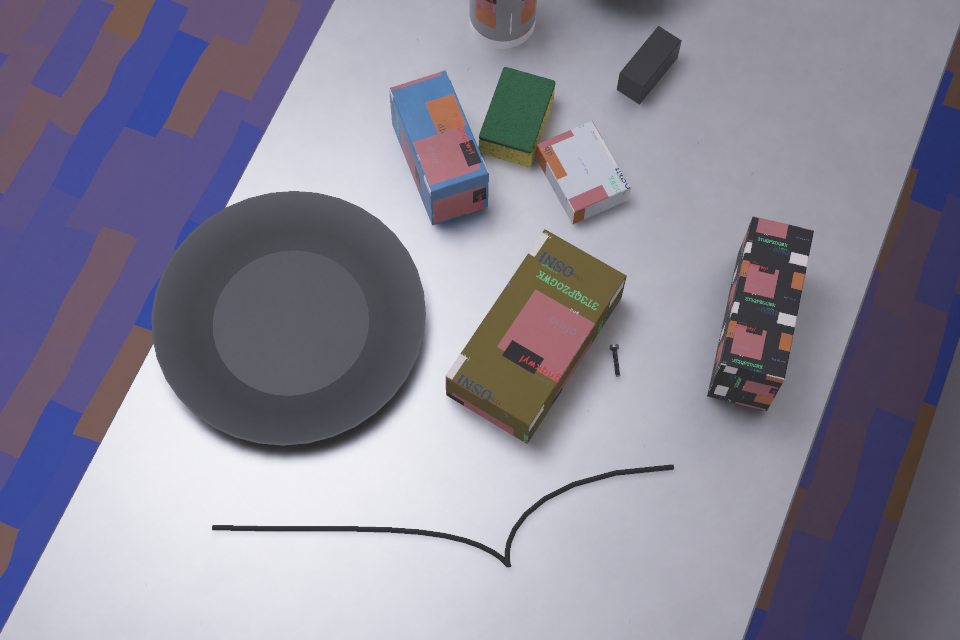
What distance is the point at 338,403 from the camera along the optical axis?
1502 mm

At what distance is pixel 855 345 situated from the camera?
227.2 cm

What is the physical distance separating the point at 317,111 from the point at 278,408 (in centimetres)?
32.6

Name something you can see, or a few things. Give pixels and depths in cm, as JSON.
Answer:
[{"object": "box", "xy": [761, 314], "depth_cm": 145.3}, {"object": "block", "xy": [648, 65], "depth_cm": 161.3}]

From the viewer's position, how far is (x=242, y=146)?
7.814 feet

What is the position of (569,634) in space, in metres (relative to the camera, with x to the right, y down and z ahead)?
(0.081, 0.285, 1.435)

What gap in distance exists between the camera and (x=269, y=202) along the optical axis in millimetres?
1568

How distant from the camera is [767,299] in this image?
1459mm

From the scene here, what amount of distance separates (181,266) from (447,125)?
294mm

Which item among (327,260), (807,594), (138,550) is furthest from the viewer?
(807,594)

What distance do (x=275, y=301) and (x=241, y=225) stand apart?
0.085 metres

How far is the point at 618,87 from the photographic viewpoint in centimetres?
163.6

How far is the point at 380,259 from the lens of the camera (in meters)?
1.554

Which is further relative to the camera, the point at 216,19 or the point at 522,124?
the point at 216,19

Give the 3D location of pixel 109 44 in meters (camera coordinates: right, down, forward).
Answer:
(-0.573, -0.426, 2.445)

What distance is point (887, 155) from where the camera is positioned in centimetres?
161.8

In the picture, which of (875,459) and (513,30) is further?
(875,459)

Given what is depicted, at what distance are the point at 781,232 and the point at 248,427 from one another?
0.533m
